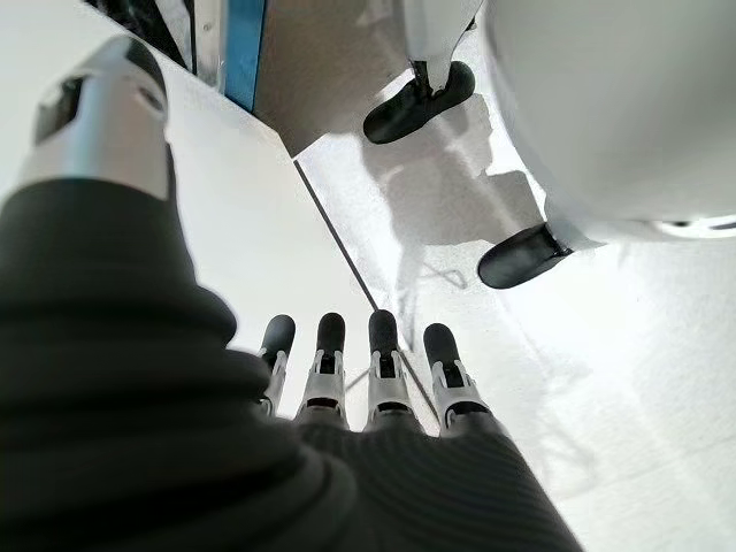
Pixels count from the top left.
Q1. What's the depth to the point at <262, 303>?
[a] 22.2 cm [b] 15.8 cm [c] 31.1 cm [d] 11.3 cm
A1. [c] 31.1 cm

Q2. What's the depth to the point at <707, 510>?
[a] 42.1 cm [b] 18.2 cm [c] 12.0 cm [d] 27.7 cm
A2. [a] 42.1 cm

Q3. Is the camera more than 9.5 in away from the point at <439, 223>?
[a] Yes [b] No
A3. [a] Yes

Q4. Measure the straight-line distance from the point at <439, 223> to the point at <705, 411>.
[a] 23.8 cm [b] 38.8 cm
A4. [b] 38.8 cm

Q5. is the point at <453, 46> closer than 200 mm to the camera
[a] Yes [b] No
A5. [b] No

